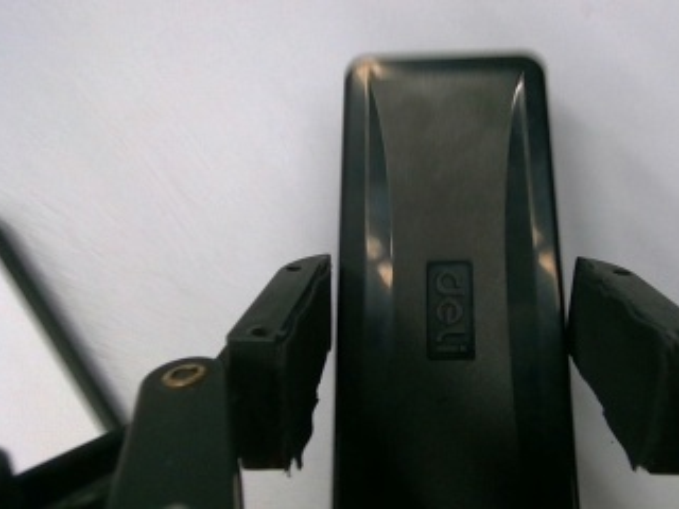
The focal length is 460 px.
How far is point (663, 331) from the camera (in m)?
0.062
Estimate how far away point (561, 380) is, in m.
0.078
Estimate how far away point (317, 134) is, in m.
0.139
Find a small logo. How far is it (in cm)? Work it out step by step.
Pixel: (450, 291)
Opposite edges: (450, 261), (450, 359)
Apparent span = 359 - 261 = 98 px
True span ≈ 1.7 cm
Depth = focal length · true span / apparent span = 460 · 1.7 / 98 = 8.0 cm
